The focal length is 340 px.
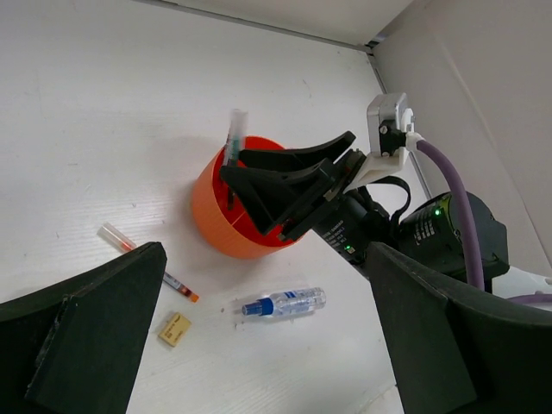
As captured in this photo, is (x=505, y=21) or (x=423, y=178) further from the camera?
(x=423, y=178)

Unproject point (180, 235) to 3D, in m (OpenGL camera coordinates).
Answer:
(-0.126, -0.030, -0.436)

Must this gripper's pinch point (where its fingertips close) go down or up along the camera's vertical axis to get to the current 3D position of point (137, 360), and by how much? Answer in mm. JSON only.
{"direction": "down", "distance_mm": 38}

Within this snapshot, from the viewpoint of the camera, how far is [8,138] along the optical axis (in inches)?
14.40

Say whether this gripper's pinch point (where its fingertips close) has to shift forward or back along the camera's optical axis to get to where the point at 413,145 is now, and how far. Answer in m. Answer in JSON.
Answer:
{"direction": "forward", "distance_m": 0.093}

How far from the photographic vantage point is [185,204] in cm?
45.3

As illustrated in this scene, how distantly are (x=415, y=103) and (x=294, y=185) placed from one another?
2.292 ft

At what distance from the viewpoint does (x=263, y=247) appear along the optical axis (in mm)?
392

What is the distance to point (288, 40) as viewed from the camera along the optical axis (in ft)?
2.290

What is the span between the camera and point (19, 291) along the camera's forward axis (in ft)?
1.077

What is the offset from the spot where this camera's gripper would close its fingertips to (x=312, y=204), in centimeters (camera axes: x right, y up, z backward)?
(3.5, 2.2, -13.7)

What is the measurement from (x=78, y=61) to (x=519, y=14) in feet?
2.596

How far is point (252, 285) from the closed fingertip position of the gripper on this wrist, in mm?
331

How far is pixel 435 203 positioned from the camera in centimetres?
25.0

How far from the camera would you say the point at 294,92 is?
653 mm

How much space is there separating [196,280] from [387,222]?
0.822 ft

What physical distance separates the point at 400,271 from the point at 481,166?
0.778m

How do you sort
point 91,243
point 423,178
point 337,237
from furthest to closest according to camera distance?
point 423,178 → point 91,243 → point 337,237

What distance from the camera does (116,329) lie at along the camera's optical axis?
0.106 meters

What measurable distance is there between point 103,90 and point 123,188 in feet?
0.463

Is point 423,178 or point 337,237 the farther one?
point 423,178

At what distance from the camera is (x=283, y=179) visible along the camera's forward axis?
294 millimetres

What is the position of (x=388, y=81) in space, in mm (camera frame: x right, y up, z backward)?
(294, 349, -897)

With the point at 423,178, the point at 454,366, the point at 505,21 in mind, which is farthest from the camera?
the point at 423,178

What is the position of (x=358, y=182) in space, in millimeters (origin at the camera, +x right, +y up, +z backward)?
(64, 24, -269)

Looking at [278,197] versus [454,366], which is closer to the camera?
[454,366]

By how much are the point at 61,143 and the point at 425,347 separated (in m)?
0.438
